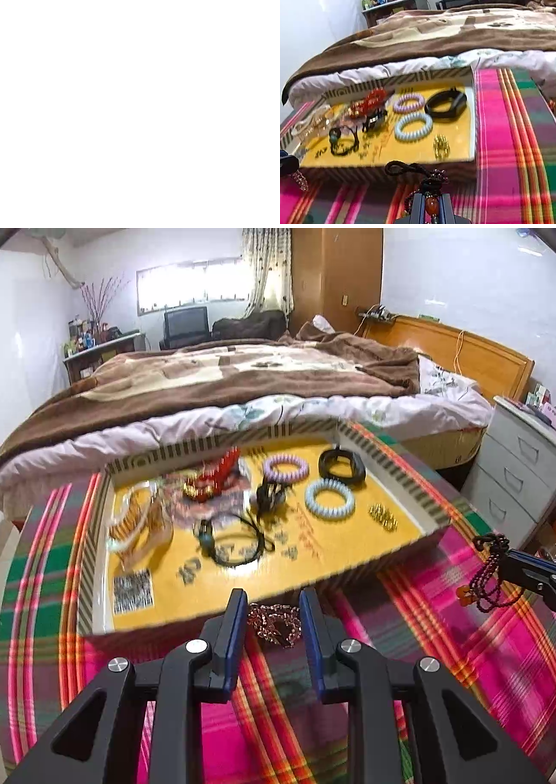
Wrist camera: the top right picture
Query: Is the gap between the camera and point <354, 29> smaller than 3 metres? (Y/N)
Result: Y
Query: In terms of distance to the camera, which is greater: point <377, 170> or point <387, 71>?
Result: point <387, 71>
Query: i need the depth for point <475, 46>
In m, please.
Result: about 0.721 metres
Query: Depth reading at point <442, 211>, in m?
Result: about 0.096 metres
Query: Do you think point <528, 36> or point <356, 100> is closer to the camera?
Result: point <356, 100>
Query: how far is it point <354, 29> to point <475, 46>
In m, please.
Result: about 2.027 metres
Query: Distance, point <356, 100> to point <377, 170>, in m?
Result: about 0.259 metres
